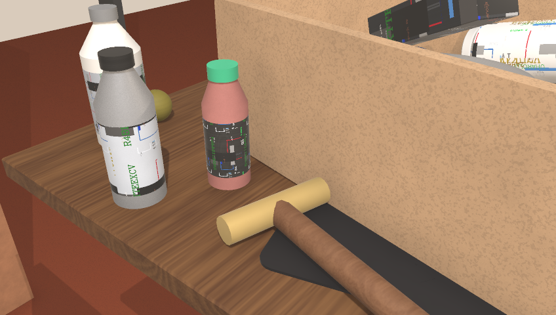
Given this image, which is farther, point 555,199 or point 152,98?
point 152,98

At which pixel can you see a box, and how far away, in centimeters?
(437,18), 45.3 centimeters

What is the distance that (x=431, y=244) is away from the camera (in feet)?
1.252

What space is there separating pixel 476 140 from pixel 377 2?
1.303 ft

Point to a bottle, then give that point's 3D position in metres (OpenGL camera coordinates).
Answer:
(128,131), at (-0.134, 0.023, -0.426)

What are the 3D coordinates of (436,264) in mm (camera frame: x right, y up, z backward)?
(129, -87, -384)

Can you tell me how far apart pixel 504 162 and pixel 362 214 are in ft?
0.496

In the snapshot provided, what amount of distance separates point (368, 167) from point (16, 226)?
6.394 ft

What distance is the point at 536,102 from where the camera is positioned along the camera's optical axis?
0.924 ft

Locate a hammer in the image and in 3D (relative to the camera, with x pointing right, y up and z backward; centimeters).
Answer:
(316,244), at (3.1, -7.0, -38.2)

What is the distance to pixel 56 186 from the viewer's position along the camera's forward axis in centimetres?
50.2

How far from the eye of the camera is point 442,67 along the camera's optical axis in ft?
1.056

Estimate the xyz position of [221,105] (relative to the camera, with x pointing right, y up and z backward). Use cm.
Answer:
(-5.4, 5.0, -45.0)

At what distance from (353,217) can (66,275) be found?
1.556m

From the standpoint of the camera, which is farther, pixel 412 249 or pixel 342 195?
pixel 342 195

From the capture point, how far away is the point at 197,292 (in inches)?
14.71

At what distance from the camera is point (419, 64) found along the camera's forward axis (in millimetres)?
336

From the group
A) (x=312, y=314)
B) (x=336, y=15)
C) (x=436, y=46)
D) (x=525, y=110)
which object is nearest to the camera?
(x=525, y=110)

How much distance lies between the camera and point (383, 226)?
41.9 centimetres

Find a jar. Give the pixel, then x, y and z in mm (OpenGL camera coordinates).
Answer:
(516,46), at (334, 155, -661)

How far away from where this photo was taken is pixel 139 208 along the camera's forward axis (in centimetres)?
46.7
